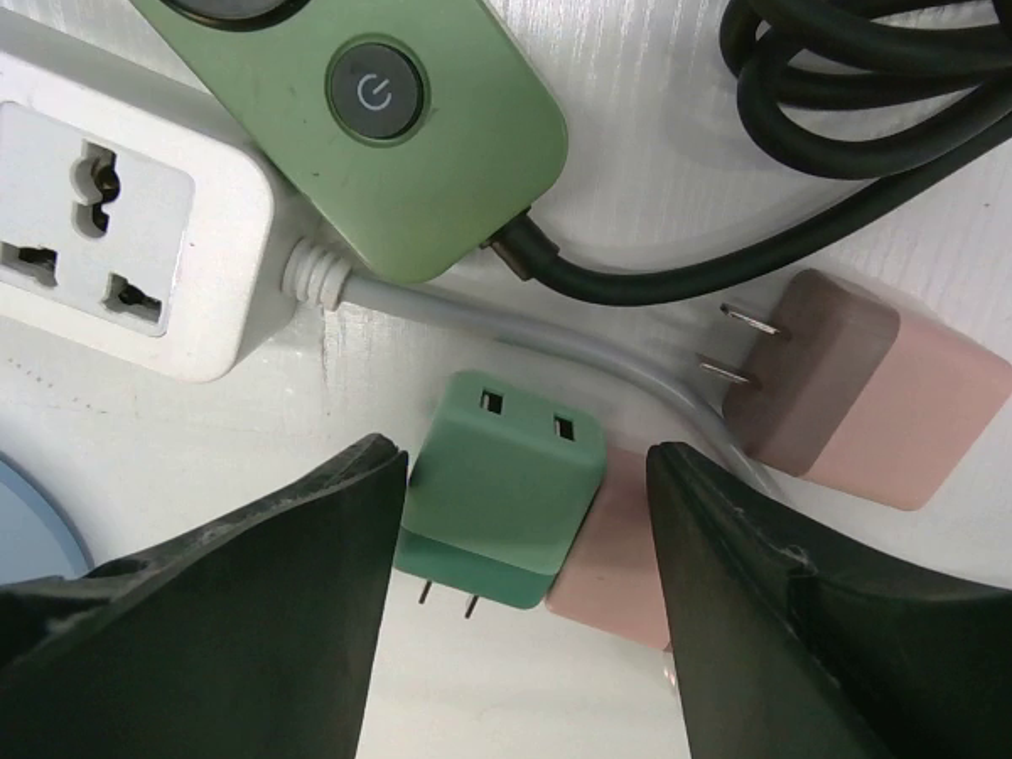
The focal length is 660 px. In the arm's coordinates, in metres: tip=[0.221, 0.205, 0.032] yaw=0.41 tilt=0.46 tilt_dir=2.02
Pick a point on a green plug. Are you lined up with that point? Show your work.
Green plug: pixel (506, 488)
Going straight down, the gripper lands at: (524, 455)
Gap right in the picture ≈ -0.003 m
Gap up in the picture ≈ -0.003 m
Picture right, in the arm's axes = (cos(yaw), sin(yaw)) = (cos(0.41), sin(0.41)) = (0.917, 0.399)
Picture up, in the arm's axes = (-sin(yaw), cos(yaw)) = (-0.399, 0.917)
Move = gap right × picture right + gap up × picture up = -0.003 × (0.917, 0.399) + (-0.003) × (-0.399, 0.917) = (-0.002, -0.004) m
Goal = tip + move = (0.221, 0.205) + (-0.002, -0.004) = (0.219, 0.201) m
Length of the move = √((-0.002)² + (-0.004)²) = 0.004 m
Lined up (within 0.02 m)? 0.004 < 0.02, so yes
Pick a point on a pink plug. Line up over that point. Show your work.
Pink plug: pixel (869, 387)
Going straight down, the gripper lands at: (524, 455)
Gap right in the picture ≈ 0.070 m
Gap up in the picture ≈ 0.021 m
Picture right, in the arm's axes = (cos(yaw), sin(yaw)) = (cos(0.41), sin(0.41)) = (0.917, 0.399)
Picture up, in the arm's axes = (-sin(yaw), cos(yaw)) = (-0.399, 0.917)
Move = gap right × picture right + gap up × picture up = 0.070 × (0.917, 0.399) + 0.021 × (-0.399, 0.917) = (0.056, 0.047) m
Goal = tip + move = (0.221, 0.205) + (0.056, 0.047) = (0.277, 0.252) m
Length of the move = √(0.056² + 0.047²) = 0.073 m
Lined up to begin with (within 0.02 m)? 0.073 ≥ 0.02, so no
